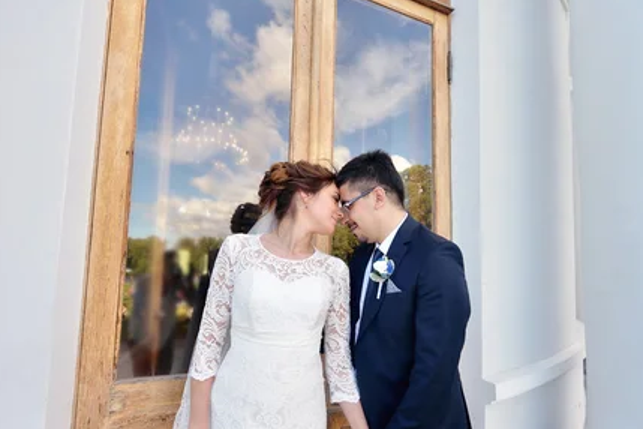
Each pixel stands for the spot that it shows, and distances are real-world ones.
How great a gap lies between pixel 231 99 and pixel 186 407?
1439 mm

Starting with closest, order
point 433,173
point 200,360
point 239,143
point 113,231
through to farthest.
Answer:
point 200,360, point 113,231, point 239,143, point 433,173

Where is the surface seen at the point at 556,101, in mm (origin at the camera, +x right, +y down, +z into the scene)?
(1764, -843, 3060)

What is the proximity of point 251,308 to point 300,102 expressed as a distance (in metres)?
1.25

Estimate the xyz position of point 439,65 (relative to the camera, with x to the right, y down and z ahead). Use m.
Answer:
(0.80, -0.99, 2.79)

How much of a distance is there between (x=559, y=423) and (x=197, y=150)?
295 centimetres

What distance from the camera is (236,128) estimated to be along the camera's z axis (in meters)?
2.15

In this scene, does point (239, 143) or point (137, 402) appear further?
point (239, 143)

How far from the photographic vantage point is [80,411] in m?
1.63

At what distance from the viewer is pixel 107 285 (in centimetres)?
173

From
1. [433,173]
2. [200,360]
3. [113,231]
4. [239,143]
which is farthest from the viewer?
[433,173]

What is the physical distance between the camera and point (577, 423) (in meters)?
3.06

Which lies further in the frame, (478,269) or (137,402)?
(478,269)

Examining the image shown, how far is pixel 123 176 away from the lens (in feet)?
5.96

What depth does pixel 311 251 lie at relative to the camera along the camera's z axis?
1721 mm

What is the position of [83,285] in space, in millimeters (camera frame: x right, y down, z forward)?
(-929, 282, 1665)

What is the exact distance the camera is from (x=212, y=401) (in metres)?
1.50

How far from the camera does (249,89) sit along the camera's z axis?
2213mm

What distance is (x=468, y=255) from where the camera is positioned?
2.47 metres

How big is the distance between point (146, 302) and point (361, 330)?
3.10 ft

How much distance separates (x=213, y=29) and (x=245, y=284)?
4.51 ft

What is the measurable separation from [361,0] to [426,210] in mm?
1358

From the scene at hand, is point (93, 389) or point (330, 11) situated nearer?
point (93, 389)
